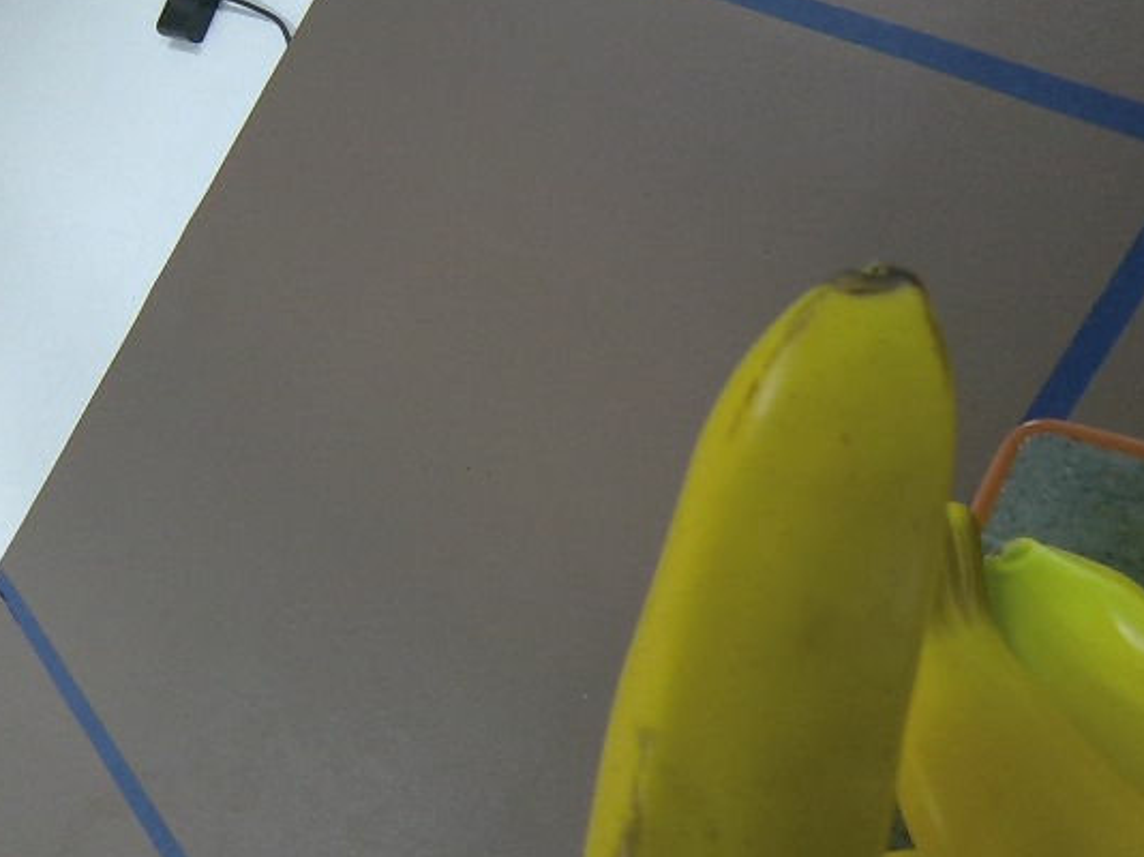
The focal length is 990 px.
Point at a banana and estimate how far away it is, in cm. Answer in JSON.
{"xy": [740, 810], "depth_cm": 12.2}
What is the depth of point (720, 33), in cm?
36.1
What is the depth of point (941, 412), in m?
0.14
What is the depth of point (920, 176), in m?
0.31
